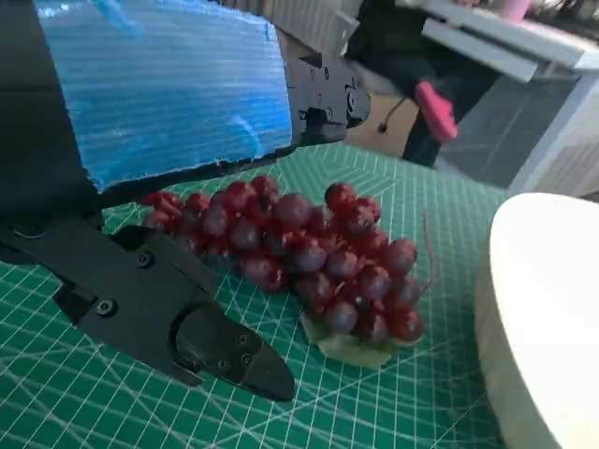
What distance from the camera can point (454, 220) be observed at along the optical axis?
0.319 meters

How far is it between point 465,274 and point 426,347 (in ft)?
0.266

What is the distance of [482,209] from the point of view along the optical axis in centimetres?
34.3

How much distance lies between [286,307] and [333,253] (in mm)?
49

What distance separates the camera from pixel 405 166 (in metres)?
0.379

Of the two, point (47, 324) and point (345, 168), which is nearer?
point (47, 324)

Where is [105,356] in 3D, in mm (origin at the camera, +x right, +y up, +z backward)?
(-90, -61, -169)

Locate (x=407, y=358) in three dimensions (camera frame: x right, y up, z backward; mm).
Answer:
(61, -73, -203)

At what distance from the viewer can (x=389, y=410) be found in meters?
0.178

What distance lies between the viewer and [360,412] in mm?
175

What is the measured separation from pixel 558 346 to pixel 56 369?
0.271 meters

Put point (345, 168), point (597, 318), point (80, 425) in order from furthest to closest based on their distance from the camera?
1. point (345, 168)
2. point (597, 318)
3. point (80, 425)

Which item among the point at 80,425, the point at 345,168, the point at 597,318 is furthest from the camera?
the point at 345,168

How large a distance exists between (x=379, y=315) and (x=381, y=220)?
130 mm

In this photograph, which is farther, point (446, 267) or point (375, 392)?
point (446, 267)

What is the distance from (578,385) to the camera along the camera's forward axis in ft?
0.657

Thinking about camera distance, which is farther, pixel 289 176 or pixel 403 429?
pixel 289 176

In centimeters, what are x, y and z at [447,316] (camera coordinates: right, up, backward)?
(9.5, -5.7, -23.2)

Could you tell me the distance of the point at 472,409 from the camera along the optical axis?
187 mm

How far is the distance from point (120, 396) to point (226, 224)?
0.308ft

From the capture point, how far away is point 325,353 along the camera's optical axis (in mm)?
188

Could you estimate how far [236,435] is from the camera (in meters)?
0.154

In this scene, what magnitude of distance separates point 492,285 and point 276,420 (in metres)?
0.119
